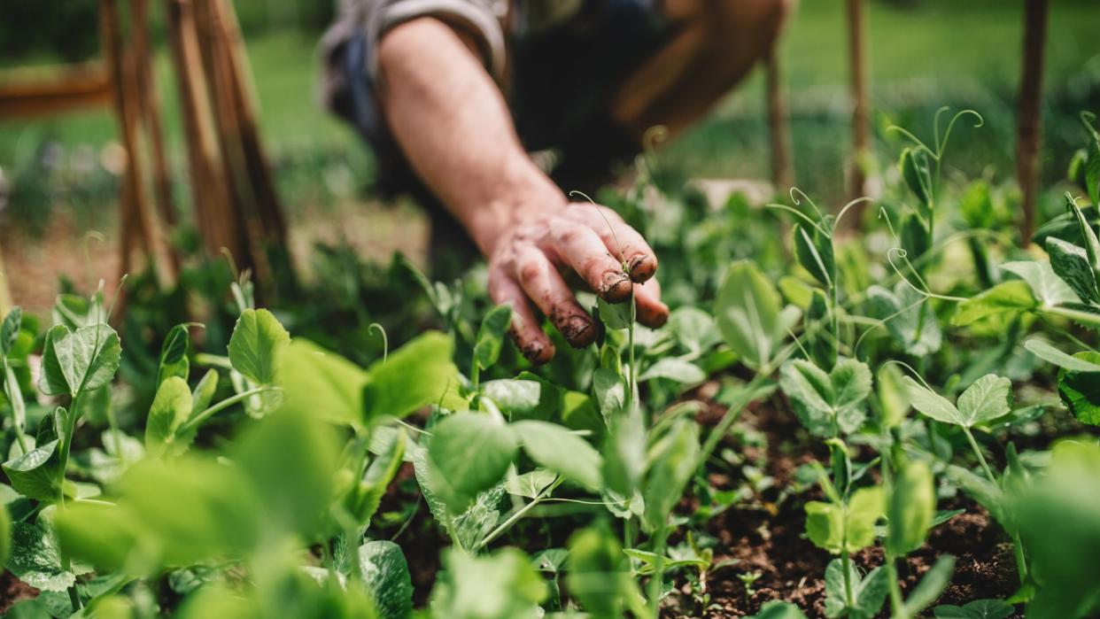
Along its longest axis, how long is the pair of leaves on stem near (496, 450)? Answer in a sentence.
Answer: That's around 7.5 cm.
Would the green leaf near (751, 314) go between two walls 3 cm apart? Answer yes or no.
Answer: no
